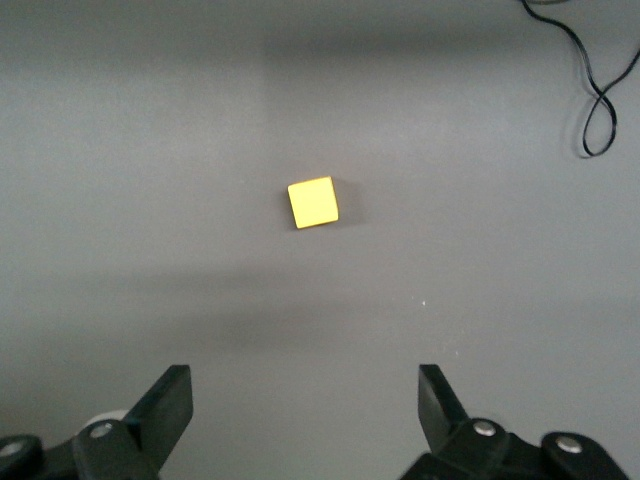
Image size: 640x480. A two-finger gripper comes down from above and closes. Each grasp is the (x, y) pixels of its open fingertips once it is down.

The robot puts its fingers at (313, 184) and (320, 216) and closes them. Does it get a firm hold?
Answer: No

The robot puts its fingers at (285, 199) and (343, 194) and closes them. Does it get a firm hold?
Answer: Yes

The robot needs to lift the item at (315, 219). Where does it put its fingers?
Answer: [[287, 207], [343, 194]]

